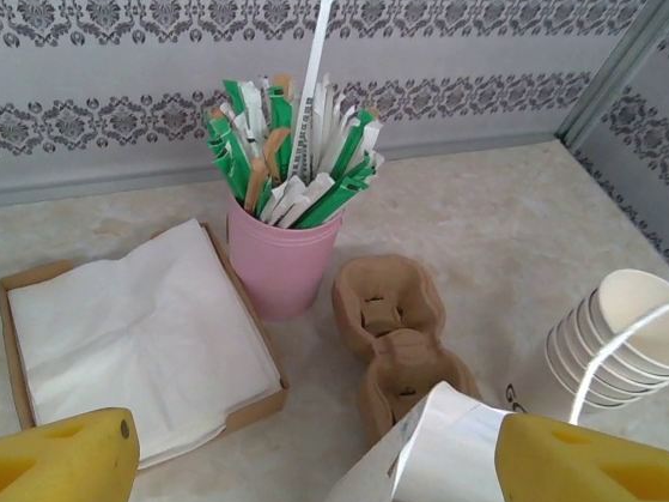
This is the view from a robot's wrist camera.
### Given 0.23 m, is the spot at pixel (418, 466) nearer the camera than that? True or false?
False

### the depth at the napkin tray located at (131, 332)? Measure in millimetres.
421 mm

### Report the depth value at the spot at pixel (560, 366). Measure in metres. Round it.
0.41 m

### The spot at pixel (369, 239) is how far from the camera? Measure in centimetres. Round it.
61 cm

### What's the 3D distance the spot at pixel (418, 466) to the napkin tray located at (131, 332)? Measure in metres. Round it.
0.28 m

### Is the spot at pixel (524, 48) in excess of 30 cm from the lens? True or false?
True

